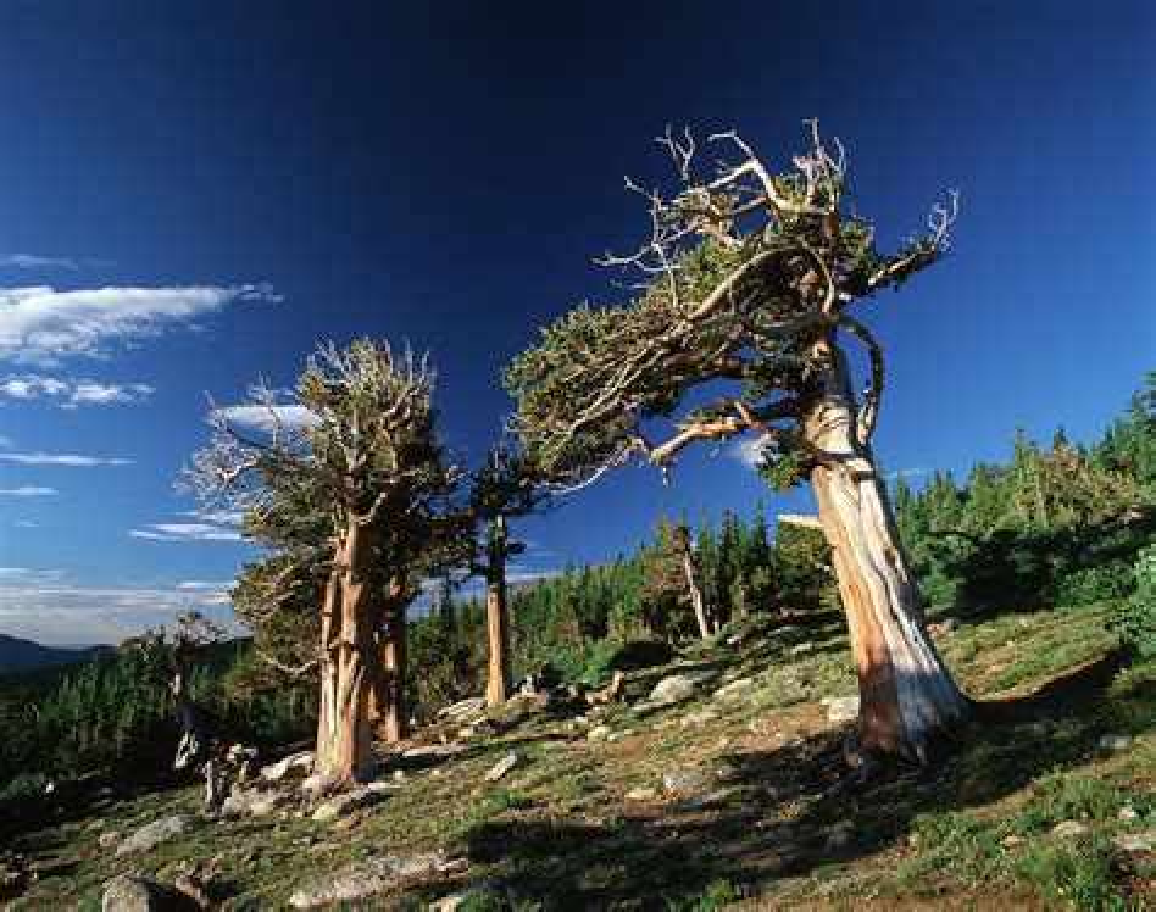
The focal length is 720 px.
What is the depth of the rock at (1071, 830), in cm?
635.9
